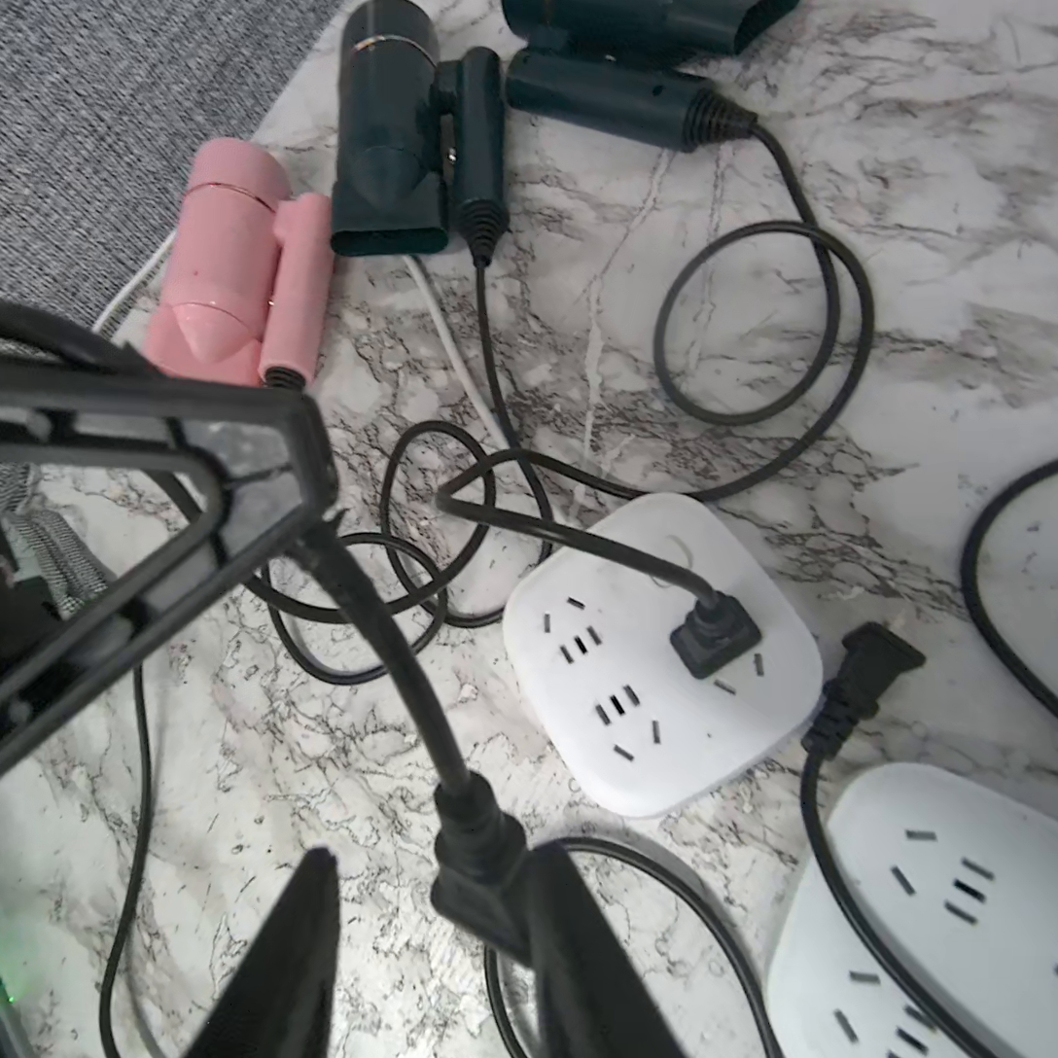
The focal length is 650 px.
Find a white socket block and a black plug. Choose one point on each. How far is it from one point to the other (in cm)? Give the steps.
White socket block: pixel (651, 732), depth ≈ 23.7 cm
Black plug: pixel (878, 659), depth ≈ 22.2 cm
Difference in the image plane ≈ 7.8 cm
Depth difference = 23.7 − 22.2 = 1.5 cm
Distance = √(difference in the image plane² + depth difference²) = √(7.8² + 1.5²) = 7.9 cm
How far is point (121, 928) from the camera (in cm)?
32.6
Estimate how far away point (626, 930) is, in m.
0.244
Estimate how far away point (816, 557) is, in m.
0.263
